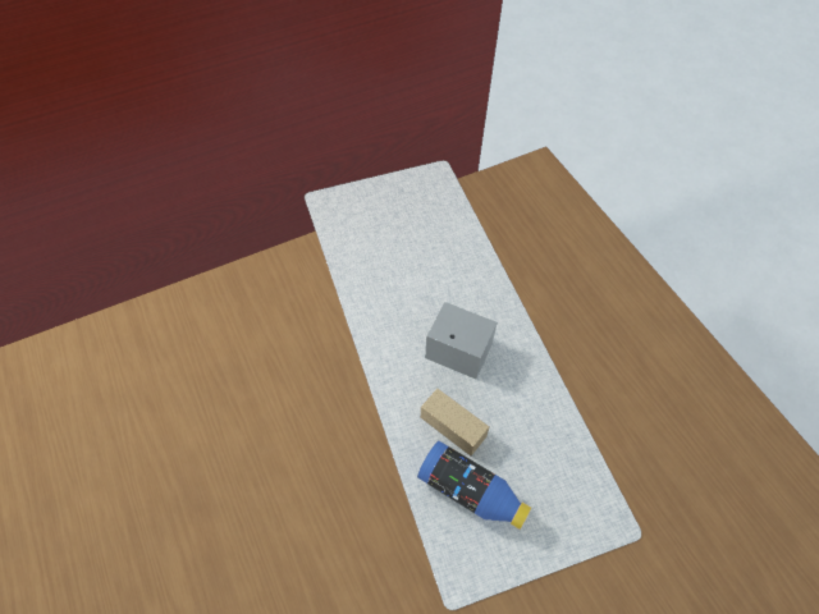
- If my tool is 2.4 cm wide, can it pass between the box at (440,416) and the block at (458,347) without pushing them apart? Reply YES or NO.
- YES
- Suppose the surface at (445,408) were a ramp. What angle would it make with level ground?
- 0 deg
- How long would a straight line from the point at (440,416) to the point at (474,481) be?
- 9.9 cm
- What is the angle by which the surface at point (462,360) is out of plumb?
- 0 deg
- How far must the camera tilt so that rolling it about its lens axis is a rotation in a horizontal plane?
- 33 deg
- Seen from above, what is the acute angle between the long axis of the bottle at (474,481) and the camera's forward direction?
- 59 deg
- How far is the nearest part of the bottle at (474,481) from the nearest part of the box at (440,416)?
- 1.4 cm
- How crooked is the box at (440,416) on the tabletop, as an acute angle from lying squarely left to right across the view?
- 39 deg
